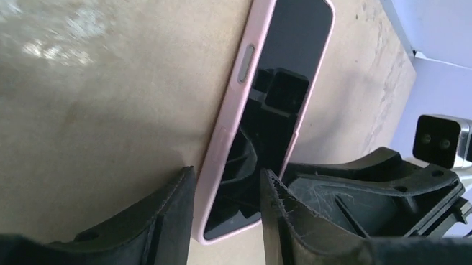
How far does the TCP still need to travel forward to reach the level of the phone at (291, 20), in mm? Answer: 61
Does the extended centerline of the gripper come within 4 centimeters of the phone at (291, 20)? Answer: no
